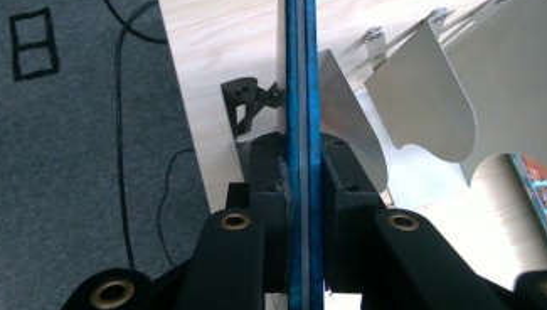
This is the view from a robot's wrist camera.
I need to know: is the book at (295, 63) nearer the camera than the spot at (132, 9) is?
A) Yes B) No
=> A
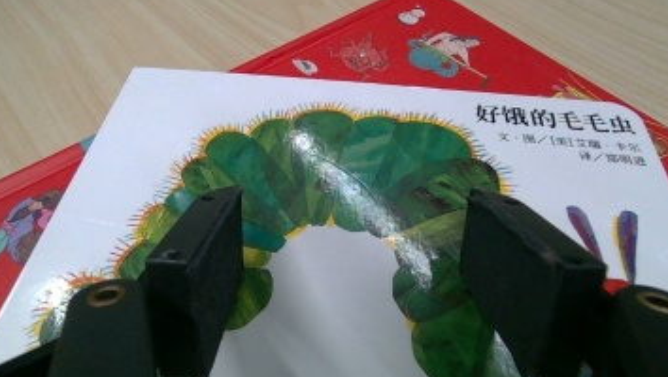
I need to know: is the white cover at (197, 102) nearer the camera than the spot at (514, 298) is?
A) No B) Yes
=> A
